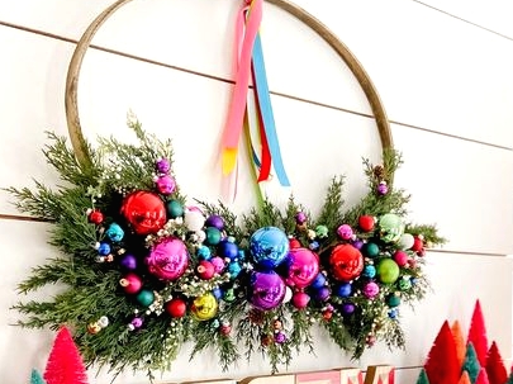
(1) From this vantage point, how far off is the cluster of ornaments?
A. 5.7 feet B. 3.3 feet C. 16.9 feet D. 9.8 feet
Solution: A. 5.7 feet
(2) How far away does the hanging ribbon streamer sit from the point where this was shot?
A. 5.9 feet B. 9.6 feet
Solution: A. 5.9 feet
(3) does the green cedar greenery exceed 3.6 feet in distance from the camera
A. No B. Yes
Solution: B. Yes
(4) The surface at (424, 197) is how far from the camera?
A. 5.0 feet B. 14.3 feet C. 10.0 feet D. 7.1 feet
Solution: D. 7.1 feet
